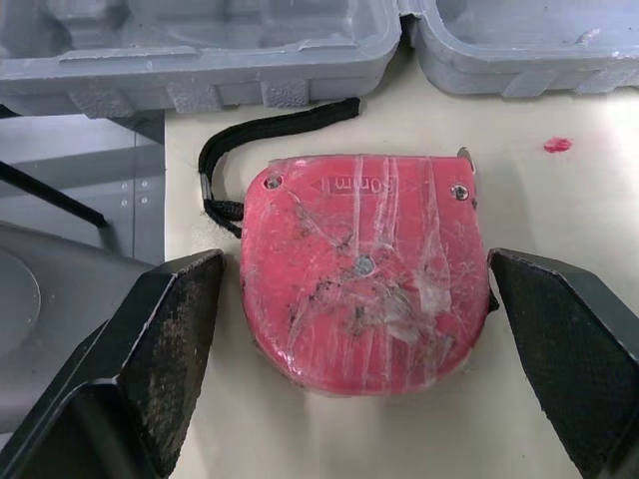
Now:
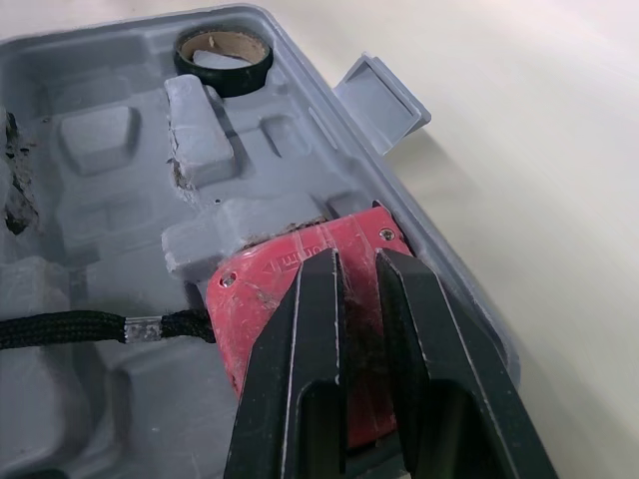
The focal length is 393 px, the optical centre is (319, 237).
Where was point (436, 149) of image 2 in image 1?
out of view
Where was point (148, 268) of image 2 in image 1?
out of view
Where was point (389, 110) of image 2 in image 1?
out of view
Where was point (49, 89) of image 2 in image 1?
out of view
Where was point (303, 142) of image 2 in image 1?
out of view
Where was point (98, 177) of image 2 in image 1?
out of view
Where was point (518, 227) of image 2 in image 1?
out of view
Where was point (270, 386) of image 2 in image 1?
on the gripper
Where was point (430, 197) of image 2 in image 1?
out of view
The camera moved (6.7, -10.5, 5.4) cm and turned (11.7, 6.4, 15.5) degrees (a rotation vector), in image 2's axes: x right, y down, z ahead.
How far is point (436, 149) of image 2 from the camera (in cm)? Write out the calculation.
Same point in image 1: out of view, so can't triangulate
Estimated depth ≈ 15.9 cm
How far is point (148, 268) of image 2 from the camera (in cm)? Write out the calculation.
Same point in image 1: out of view, so can't triangulate
Estimated depth ≈ 11.7 cm
